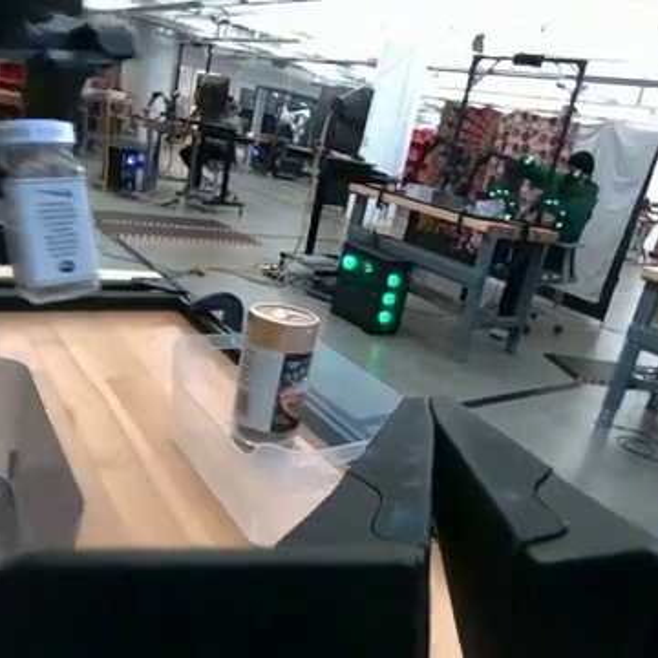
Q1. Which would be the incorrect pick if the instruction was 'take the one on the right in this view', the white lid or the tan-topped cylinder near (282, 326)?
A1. the white lid

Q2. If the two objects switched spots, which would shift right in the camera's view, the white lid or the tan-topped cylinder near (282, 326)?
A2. the white lid

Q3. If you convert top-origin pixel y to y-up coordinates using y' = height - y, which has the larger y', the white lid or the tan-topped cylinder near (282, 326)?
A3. the white lid

